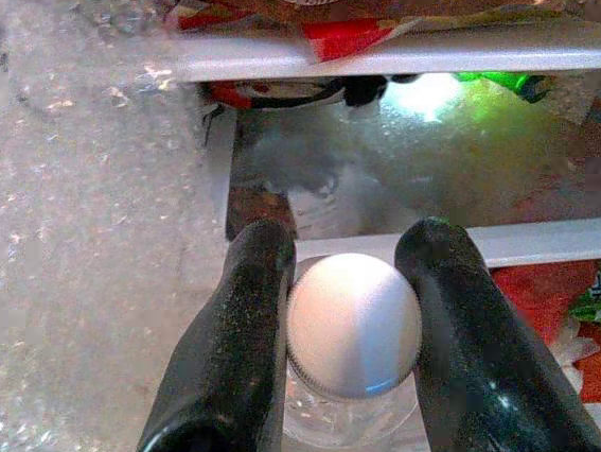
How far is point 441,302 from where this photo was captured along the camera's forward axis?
0.072 meters

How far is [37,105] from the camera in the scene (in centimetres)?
14.8

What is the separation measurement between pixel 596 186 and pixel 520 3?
309 mm

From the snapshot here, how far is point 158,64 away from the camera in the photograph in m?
0.189

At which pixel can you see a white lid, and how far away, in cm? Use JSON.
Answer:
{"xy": [354, 326], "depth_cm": 7.8}

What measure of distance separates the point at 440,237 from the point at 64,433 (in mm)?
173

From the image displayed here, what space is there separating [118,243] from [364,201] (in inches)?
11.34

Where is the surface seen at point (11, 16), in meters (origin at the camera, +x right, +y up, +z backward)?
(-0.090, 0.065, -0.137)

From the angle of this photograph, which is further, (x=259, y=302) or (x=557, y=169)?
(x=557, y=169)

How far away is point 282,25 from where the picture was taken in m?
0.214

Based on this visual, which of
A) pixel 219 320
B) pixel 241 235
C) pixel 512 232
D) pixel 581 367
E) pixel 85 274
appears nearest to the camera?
pixel 219 320

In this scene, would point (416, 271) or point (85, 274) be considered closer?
point (416, 271)

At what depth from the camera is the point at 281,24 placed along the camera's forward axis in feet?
0.702

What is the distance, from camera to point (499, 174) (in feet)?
1.444

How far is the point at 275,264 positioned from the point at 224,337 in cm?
2.2

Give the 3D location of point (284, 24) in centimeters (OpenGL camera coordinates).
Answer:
(-0.8, 10.0, -21.4)

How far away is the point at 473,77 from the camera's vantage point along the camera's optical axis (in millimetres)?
562

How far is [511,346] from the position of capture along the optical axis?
0.198 ft
